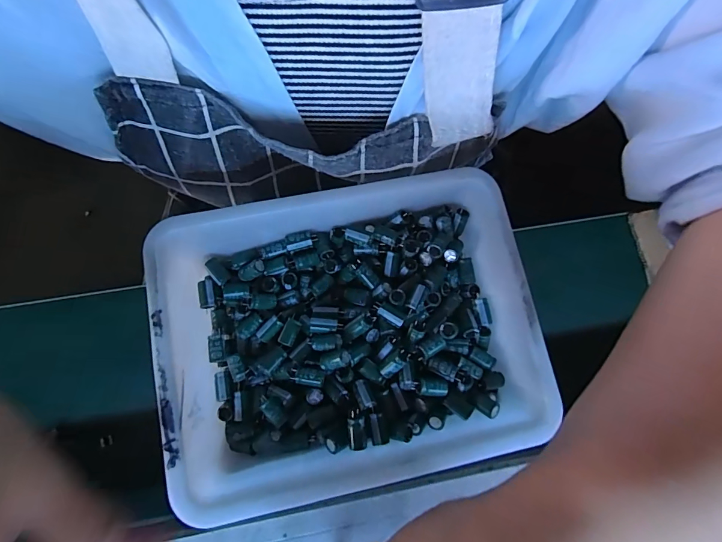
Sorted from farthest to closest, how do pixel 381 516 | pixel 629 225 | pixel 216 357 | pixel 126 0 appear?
pixel 629 225, pixel 216 357, pixel 381 516, pixel 126 0

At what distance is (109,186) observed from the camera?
81.3cm

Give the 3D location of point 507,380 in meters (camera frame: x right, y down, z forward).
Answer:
(0.089, 0.066, 0.245)

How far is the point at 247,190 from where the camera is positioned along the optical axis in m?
0.261

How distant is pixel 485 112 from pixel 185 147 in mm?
167

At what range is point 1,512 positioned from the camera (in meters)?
0.125

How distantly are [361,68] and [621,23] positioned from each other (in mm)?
110

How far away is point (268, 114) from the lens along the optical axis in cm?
21.2

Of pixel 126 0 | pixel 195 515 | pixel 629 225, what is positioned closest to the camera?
pixel 126 0

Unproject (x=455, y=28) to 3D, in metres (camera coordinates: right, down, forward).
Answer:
(0.040, -0.103, 0.163)

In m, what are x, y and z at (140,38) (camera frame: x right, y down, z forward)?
(-0.099, -0.105, 0.169)

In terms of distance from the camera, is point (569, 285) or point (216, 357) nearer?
point (216, 357)

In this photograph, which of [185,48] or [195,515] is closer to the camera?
[185,48]

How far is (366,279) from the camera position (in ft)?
0.811

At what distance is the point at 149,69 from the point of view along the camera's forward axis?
181 millimetres

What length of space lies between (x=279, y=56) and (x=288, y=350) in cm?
16.5

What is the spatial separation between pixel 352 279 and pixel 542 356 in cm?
11.9

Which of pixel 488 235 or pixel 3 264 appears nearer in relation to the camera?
pixel 488 235

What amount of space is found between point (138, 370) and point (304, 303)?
0.171 m

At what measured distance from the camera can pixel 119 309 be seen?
31.8 cm

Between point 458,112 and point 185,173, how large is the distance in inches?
6.60

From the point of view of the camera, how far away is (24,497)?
0.131 m

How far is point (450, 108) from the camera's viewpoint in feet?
0.645
